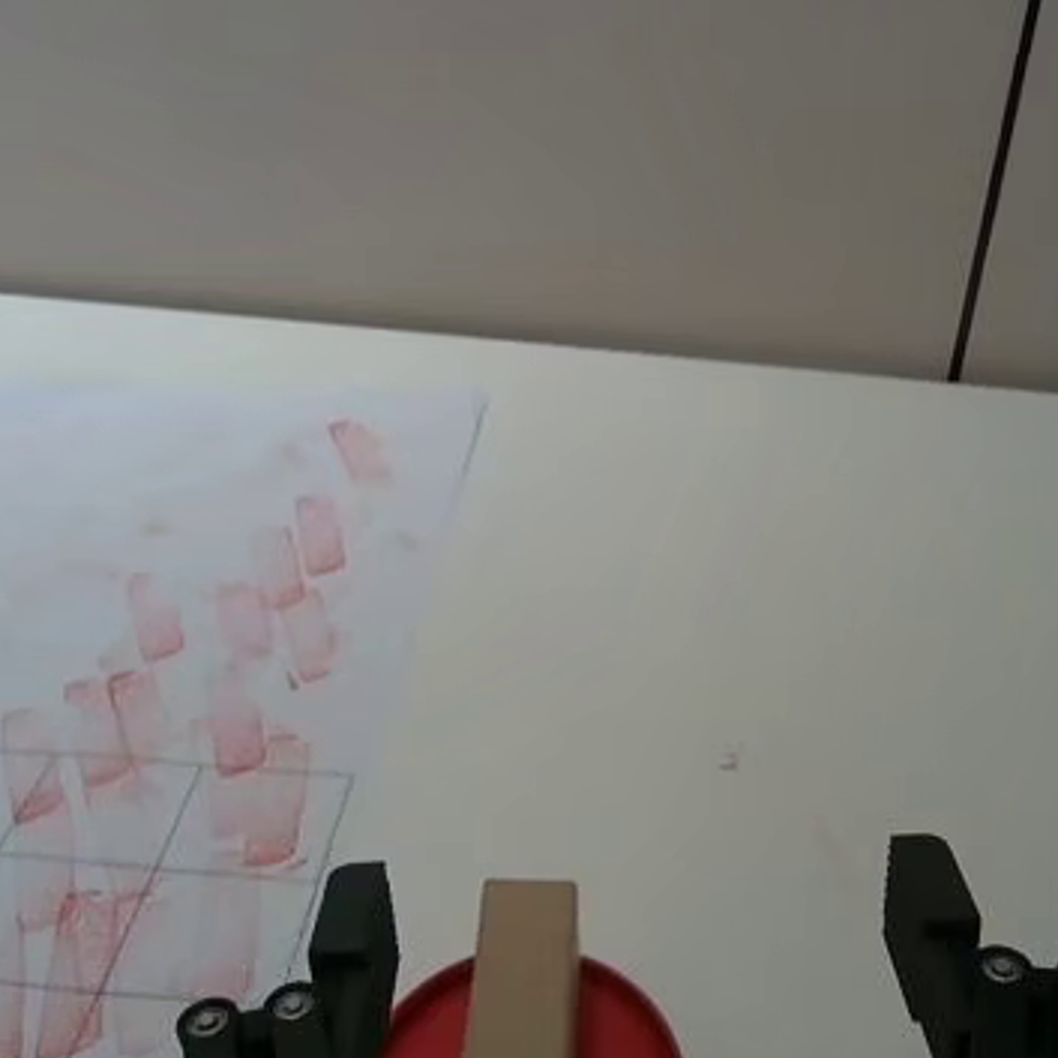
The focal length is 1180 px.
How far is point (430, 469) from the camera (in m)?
0.409
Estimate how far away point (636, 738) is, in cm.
31.9
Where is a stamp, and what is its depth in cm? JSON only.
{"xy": [526, 1017], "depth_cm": 20.7}
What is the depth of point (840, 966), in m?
0.266
